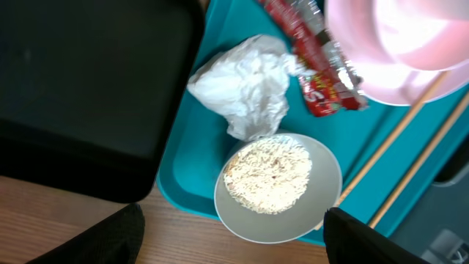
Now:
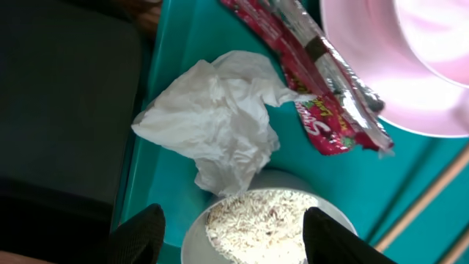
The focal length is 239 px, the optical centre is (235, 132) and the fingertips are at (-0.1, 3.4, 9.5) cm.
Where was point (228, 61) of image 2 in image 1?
[257, 41]
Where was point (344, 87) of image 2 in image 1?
[340, 64]
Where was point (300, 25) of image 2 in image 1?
[314, 19]
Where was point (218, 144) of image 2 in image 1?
[252, 101]
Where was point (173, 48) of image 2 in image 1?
[214, 30]
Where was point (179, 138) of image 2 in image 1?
[222, 97]
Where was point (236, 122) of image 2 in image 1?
[267, 85]
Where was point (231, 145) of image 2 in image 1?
[262, 101]
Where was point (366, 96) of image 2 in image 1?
[352, 72]
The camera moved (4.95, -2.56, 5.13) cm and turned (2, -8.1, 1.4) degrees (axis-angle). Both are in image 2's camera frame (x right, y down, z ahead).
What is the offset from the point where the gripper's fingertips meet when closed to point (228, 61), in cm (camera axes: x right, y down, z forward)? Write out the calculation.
Match in image 1: (257, 41)
Lens distortion: small
With the camera's turn undone = (257, 41) rotated by (-2, 8.1, -1.4) degrees = (289, 48)
Parallax in x = 289 - 228 = 61 px
Pixels from centre = 289 - 235 = 54 px
Depth = (focal length * move right - pixels from centre * move ahead) / parallax = (239 * 4.95 - 54 * 5.13) / 61 = (1183.05 - 277.02) / 61 = 906.03 / 61 = 14.9 cm
Right of the camera = (x - centre x) * depth / focal length = (228 - 235) * 14.9 / 239 = -0.4 cm
Down from the camera = (y - centre y) * depth / focal length = (61 - 132) * 14.9 / 239 = -4.4 cm
Offset = (right, down, depth) - fingertips = (-0.4, -4.4, 14.9) - (-0.1, 3.4, 9.5) = (-0.3, -7.8, 5.4) cm
If I closed now, would that point be between the fingertips? no
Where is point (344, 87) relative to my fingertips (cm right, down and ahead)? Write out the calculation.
Match in image 1: (340, 64)
Lens distortion: small
With the camera's turn undone = (340, 64) rotated by (-2, 8.1, -1.4) degrees = (380, 65)
Parallax in x = 380 - 344 = 36 px
Pixels from centre = 380 - 235 = 145 px
Depth = (focal length * move right - pixels from centre * move ahead) / parallax = (239 * 4.95 - 145 * 5.13) / 36 = (1183.05 - 743.85) / 36 = 439.2 / 36 = 12.2 cm
Right of the camera = (x - centre x) * depth / focal length = (344 - 235) * 12.2 / 239 = 5.6 cm
Down from the camera = (y - centre y) * depth / focal length = (87 - 132) * 12.2 / 239 = -2.3 cm
Offset = (right, down, depth) - fingertips = (5.6, -2.3, 12.2) - (-0.1, 3.4, 9.5) = (5.7, -5.7, 2.7) cm
If I closed now, would that point be between the fingertips? no
